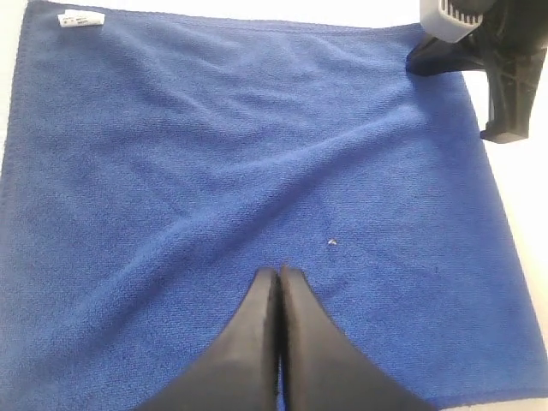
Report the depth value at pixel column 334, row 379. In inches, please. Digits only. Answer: 2.6
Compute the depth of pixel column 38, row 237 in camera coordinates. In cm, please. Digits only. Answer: 25.0
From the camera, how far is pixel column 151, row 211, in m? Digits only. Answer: 0.260
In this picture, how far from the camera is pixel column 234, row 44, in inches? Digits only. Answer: 12.7
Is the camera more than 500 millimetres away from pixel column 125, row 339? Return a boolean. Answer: False
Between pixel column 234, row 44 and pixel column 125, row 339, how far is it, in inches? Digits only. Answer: 8.6
